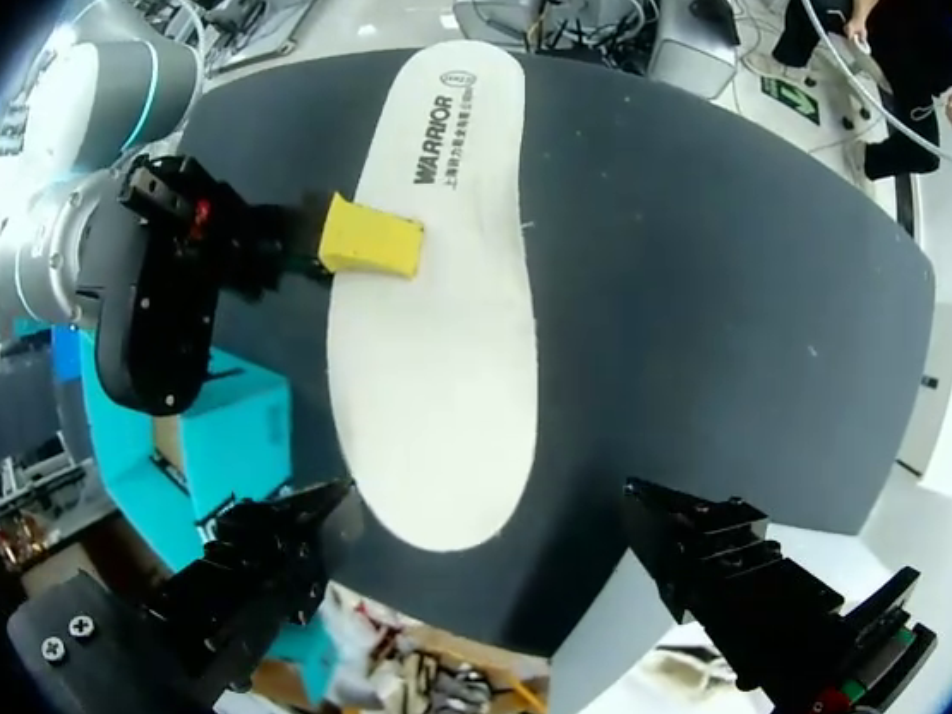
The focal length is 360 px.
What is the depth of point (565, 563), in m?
0.338
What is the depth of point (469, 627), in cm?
38.1
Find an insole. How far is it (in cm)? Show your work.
Location: (431, 350)
Endpoints: (331, 296), (530, 296)
Size in the image = 530 - 331 = 199 px
True size ~ 8.0 cm
Distance from the camera = focal length * true size / size in the image = 360 * 8.0 / 199 = 14.5 cm
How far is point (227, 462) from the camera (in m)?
0.272
